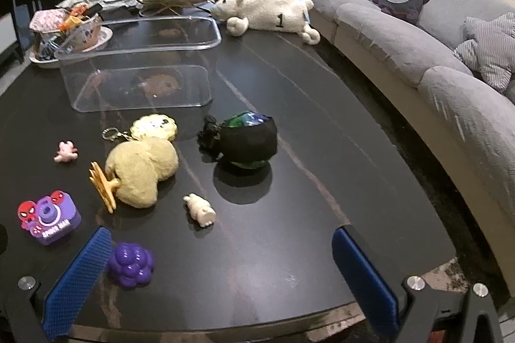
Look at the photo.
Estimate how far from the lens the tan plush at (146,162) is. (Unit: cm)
Depth: 23.9 cm.
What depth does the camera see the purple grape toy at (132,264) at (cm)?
Roughly 18.3 cm.
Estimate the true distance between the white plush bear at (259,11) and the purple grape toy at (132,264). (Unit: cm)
That's roughly 64.8 cm.
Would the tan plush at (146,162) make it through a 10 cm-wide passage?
yes
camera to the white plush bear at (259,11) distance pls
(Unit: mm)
Its depth is about 627 mm.
